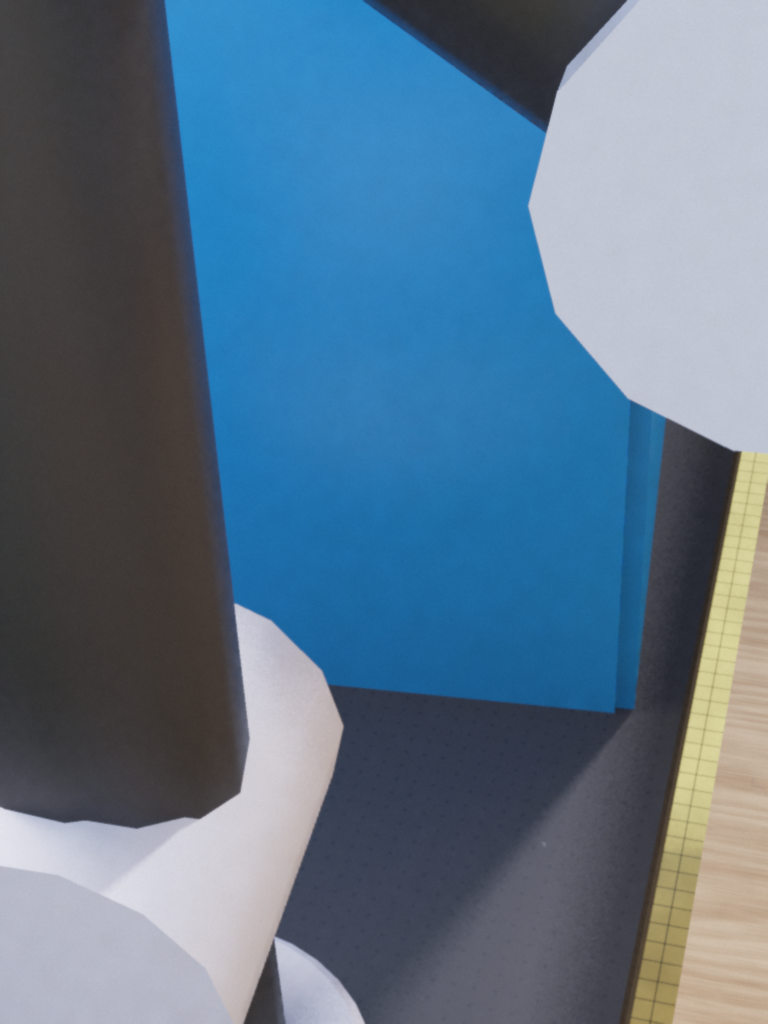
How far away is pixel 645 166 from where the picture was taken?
32.0 cm

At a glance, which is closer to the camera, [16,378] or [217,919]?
[16,378]

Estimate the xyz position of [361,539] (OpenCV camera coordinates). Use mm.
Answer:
(-10, 12, 744)

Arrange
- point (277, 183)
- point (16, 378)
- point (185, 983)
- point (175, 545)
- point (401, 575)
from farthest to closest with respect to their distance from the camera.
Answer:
point (401, 575) → point (277, 183) → point (185, 983) → point (175, 545) → point (16, 378)

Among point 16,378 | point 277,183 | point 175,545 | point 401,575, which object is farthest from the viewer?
point 401,575

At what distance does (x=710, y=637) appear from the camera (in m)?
1.743

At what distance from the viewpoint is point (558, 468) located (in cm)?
70.2

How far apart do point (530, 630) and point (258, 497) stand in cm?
13.0

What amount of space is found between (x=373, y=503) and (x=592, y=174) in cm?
41.4

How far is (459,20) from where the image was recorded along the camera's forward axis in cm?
32.5

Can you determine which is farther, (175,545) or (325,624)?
(325,624)

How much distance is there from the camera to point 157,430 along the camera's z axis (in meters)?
0.403

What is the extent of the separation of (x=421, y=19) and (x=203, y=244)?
1.134ft

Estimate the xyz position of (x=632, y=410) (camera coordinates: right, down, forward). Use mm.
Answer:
(96, -39, 682)

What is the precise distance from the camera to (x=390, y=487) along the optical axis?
723 mm

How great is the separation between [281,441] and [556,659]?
0.513ft

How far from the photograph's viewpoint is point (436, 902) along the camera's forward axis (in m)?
0.700

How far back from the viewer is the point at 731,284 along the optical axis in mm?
330

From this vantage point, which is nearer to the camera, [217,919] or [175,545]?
[175,545]

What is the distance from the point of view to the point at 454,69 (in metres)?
0.605

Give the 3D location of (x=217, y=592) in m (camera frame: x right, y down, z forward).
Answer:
(-0.043, 0.021, 0.451)

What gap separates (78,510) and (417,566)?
358 millimetres

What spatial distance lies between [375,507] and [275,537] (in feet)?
0.161
